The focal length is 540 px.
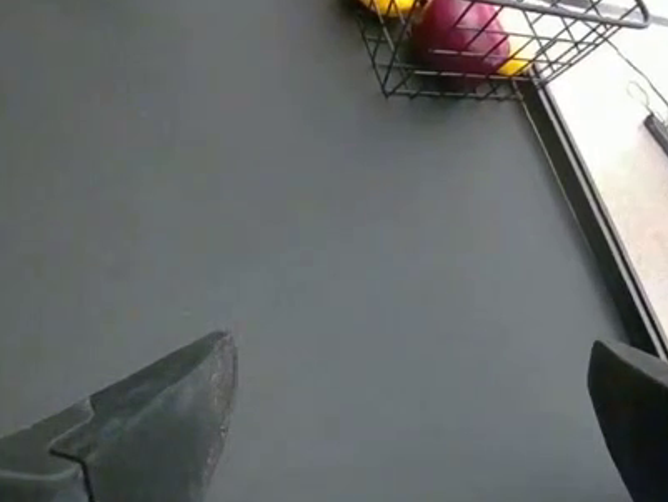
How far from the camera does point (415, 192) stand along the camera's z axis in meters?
0.412

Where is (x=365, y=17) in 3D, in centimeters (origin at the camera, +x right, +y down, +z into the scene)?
(2.9, -20.4, 47.6)

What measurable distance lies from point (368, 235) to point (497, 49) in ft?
0.694

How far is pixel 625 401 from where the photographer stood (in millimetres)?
90

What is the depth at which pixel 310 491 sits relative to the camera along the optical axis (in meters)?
0.291

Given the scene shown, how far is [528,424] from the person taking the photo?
0.362 m

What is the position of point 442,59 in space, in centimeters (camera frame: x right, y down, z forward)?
(9.4, -16.5, 46.5)

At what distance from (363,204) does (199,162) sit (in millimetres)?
115

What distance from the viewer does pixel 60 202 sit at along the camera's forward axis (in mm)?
309

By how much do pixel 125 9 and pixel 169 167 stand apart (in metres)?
0.126

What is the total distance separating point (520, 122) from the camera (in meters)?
0.497

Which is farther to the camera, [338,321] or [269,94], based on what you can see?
[269,94]

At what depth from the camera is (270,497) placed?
28.2 cm

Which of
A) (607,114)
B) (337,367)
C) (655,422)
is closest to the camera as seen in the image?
(655,422)

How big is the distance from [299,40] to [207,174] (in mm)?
152

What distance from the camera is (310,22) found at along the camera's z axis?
1.465 ft

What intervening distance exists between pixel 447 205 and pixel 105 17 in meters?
0.272

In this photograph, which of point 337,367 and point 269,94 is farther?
point 269,94

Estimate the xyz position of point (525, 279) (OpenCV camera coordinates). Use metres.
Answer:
(0.152, 0.022, 0.417)

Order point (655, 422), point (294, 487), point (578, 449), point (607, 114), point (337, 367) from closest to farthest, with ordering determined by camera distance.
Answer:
point (655, 422) → point (294, 487) → point (337, 367) → point (578, 449) → point (607, 114)

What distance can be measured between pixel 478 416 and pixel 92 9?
37.1 centimetres

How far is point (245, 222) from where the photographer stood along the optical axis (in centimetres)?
34.6

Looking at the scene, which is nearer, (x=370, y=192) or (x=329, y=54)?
(x=370, y=192)
